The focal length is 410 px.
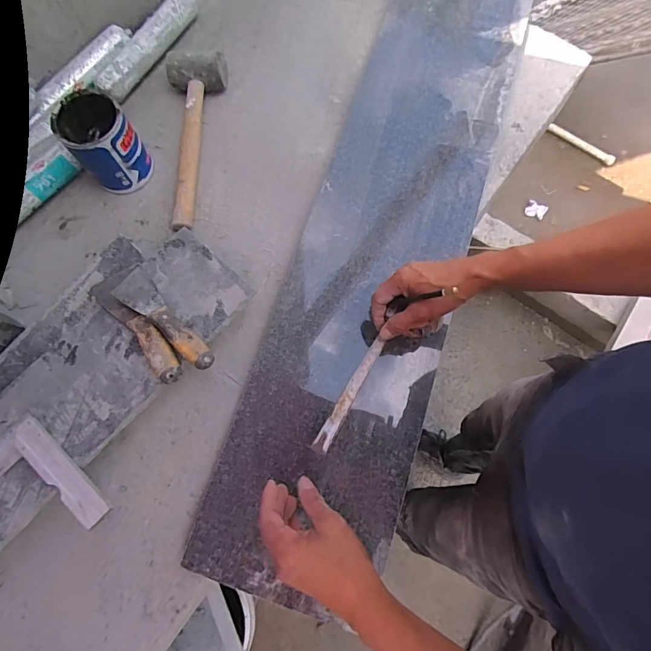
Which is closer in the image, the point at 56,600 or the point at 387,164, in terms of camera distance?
the point at 56,600

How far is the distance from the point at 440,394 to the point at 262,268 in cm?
93.2

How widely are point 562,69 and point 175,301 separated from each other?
82.3 centimetres

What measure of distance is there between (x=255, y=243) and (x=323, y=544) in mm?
465

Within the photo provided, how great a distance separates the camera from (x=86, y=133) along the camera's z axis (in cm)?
67.3

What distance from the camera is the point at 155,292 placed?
576 mm

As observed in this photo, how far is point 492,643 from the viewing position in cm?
118.1

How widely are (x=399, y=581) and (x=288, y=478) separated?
89.2 cm

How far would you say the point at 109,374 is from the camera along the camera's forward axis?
21.62 inches

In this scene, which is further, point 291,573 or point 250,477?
point 250,477

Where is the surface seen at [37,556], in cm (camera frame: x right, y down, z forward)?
(-39.1, 31.4, 55.8)

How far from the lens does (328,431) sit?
50.4 centimetres

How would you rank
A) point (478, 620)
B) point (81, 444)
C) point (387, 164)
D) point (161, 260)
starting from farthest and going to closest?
point (478, 620), point (387, 164), point (161, 260), point (81, 444)

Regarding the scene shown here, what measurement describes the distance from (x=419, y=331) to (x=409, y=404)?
0.392ft

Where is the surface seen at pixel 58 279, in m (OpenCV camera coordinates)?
(-0.436, -0.076, 0.671)

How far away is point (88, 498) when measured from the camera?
508 millimetres

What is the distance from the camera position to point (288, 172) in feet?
2.399

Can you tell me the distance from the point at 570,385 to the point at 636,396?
130 mm

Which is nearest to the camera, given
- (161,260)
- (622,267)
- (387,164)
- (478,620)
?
(622,267)

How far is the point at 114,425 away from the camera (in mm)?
535

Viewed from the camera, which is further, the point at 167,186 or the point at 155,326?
the point at 167,186

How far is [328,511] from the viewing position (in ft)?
1.425

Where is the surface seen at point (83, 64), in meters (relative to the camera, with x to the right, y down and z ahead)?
(-0.437, -0.472, 0.743)
